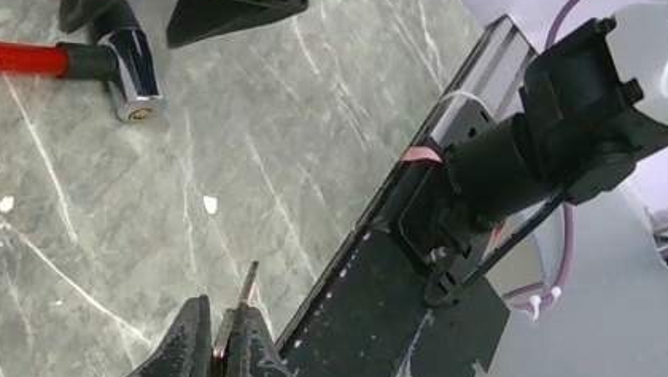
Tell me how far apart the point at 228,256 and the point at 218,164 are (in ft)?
0.176

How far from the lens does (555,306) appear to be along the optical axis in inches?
21.76

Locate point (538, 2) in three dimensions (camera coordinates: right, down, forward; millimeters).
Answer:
(201, -184, 723)

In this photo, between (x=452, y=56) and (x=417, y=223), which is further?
(x=452, y=56)

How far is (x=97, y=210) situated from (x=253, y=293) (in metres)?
0.089

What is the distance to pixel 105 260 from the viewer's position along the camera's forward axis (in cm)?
29.3

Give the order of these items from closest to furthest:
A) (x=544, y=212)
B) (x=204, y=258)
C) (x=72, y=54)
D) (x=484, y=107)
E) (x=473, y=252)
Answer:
(x=72, y=54)
(x=204, y=258)
(x=544, y=212)
(x=473, y=252)
(x=484, y=107)

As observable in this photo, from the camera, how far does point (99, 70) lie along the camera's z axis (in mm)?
318

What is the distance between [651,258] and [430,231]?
38.1cm

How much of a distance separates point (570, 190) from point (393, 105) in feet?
0.460

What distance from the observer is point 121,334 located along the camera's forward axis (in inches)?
11.14

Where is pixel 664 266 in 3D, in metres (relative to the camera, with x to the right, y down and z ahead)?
(0.341, 0.083, 0.750)

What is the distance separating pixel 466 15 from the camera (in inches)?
26.81

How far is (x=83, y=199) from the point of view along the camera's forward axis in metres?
0.298

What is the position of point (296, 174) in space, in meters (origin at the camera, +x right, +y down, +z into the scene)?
(-0.023, -0.008, 0.407)

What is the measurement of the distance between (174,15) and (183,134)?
0.214 ft

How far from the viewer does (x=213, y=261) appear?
1.103 ft

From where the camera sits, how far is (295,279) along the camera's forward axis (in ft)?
1.213

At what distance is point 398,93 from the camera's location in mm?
529

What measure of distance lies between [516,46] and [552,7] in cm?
5.0

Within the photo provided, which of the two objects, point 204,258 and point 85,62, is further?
point 204,258

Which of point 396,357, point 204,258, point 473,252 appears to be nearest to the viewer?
point 204,258

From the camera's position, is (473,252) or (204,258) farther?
(473,252)
